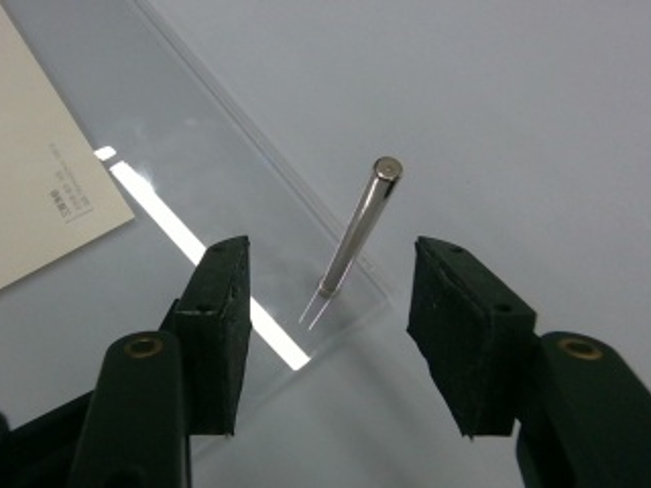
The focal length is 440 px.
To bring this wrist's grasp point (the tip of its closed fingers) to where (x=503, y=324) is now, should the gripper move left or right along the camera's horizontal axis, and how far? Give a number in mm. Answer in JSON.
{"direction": "right", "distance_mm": 27}

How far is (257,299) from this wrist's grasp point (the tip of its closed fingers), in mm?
38

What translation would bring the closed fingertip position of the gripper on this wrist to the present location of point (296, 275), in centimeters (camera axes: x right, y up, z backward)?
(-1.1, -0.4, -3.4)

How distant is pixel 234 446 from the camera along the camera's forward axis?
0.403ft

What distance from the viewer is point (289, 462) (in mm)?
124

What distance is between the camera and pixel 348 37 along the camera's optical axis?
195 mm

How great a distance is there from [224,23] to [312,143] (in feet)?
0.23

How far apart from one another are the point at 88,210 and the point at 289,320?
0.252ft

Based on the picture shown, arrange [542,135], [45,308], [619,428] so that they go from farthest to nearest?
[542,135] > [45,308] > [619,428]

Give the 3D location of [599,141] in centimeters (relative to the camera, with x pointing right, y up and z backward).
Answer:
(11.5, 4.3, -19.3)

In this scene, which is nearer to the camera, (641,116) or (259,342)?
(259,342)

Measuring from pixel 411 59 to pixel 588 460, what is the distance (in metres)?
0.18

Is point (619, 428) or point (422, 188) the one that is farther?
point (422, 188)

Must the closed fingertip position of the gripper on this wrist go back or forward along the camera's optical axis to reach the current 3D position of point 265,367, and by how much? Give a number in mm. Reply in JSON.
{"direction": "forward", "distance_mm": 20}

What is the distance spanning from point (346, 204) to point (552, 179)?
0.09m

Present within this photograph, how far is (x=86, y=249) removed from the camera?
0.14 m

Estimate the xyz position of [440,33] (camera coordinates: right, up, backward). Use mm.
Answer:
(52, 96, -205)

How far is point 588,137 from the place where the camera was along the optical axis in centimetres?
19.4

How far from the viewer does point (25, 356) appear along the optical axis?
122 millimetres

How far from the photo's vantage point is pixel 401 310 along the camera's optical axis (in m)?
0.15

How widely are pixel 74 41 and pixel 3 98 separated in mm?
37

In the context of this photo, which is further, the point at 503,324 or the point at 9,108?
the point at 9,108

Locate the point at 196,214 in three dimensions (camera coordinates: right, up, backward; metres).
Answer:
(-0.044, 0.010, -0.149)

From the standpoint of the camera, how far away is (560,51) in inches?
8.36

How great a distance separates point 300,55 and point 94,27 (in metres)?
0.09

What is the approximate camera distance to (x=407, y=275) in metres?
0.15

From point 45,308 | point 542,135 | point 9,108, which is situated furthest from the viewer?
point 542,135
